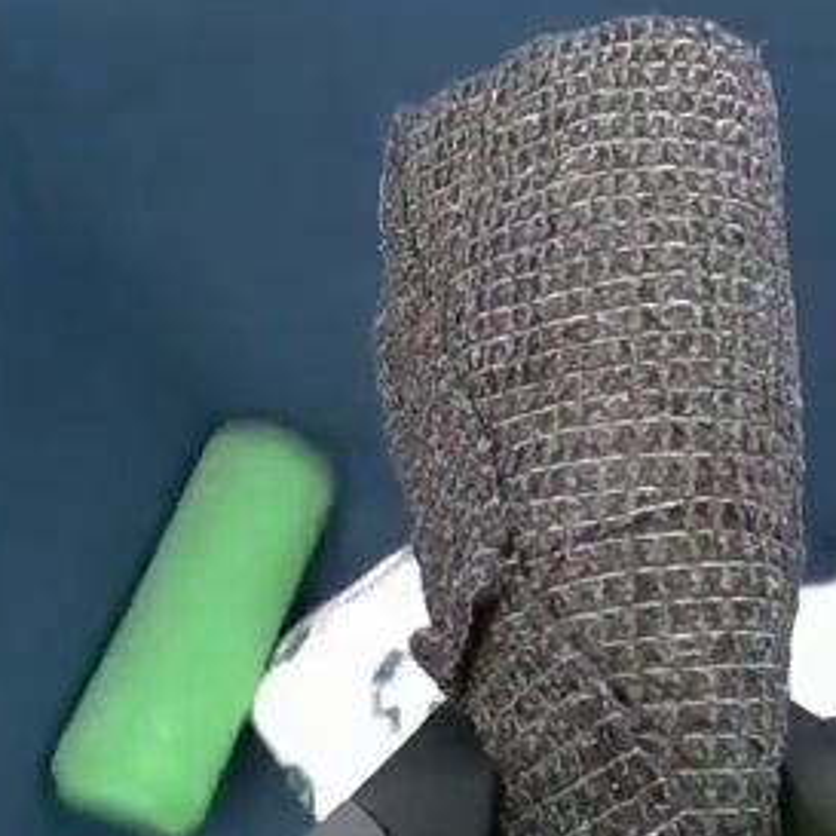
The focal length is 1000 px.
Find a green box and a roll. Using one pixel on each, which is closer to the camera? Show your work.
Green box: at (194, 669), depth ~ 21.4 cm
Roll: at (595, 491), depth ~ 7.8 cm
Comparison: 7.8 < 21.4
Closer: roll
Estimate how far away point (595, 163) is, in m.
0.081
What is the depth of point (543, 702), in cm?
7.8
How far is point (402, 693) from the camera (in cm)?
21.8
